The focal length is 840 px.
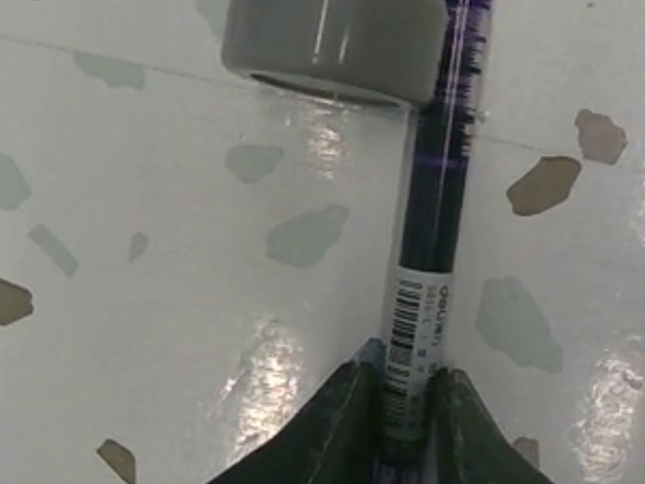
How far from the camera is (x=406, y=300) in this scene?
5.60 inches

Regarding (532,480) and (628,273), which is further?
(628,273)

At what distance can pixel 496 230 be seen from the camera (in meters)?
0.15

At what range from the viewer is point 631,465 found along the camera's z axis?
0.484 ft

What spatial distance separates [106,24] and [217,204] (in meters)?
0.04

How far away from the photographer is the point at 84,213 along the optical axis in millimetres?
156

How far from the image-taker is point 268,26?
4.75 inches

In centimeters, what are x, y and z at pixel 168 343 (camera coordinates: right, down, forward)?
(-2.7, 1.9, 15.7)

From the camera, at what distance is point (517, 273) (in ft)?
0.48

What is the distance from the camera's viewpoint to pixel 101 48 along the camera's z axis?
5.99 inches

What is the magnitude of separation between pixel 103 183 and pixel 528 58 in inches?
3.06

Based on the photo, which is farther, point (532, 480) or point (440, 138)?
point (440, 138)

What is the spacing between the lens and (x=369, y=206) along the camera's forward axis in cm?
14.9

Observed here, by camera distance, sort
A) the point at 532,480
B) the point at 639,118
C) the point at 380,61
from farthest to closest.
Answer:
the point at 639,118 > the point at 380,61 > the point at 532,480

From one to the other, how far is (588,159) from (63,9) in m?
0.10

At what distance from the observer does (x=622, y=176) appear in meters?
0.14

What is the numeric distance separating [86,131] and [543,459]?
0.331 feet

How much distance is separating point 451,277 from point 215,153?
0.05 meters

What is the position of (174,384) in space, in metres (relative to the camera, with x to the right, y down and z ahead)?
(-0.026, 0.026, 0.158)

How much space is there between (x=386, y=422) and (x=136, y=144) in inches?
2.59

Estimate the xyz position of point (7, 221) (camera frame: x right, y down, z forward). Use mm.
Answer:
(-55, -4, 159)

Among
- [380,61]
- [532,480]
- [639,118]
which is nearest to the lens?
[532,480]

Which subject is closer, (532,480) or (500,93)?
(532,480)
